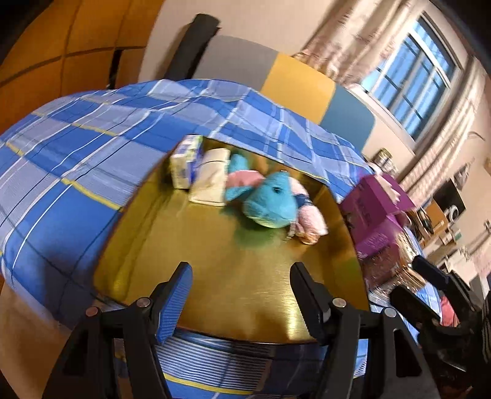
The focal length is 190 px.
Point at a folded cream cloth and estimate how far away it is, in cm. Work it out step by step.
Pixel: (212, 178)
Edge pixels: (196, 174), (227, 178)
Span in pixels = √((227 - 196)² + (178 - 174)²) = 31 px
Actual span ≈ 4.4 cm
Distance from the camera = focal length · actual span / span in pixels = 190 · 4.4 / 31 = 27.0 cm
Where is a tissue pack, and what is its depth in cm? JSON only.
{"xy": [186, 161], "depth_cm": 22.7}
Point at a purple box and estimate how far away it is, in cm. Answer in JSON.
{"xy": [373, 212], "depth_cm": 22.1}
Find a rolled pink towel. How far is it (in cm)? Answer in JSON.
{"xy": [308, 216], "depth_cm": 26.0}
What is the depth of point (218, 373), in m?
0.13
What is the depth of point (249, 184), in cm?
25.8
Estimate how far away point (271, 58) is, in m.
0.75
